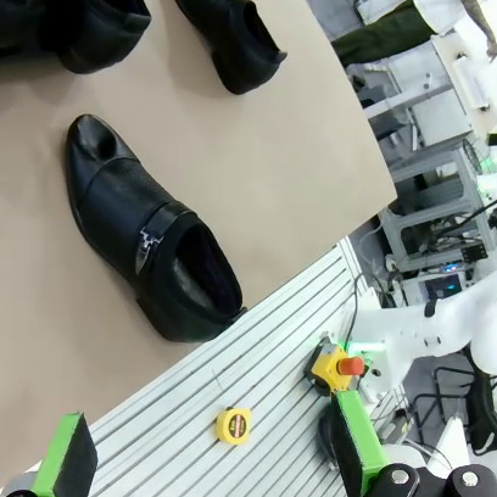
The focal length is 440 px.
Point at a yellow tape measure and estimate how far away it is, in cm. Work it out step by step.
Location: (235, 423)
Edge pixels: (232, 408), (232, 445)
Apparent size = 445 - 408 = 37 px
Physical size ~ 6.0 cm
Depth = focal length * physical size / apparent size = 440 * 6.0 / 37 = 71.4 cm
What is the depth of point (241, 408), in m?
0.707
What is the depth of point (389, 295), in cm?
265.7
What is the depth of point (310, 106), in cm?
78.1
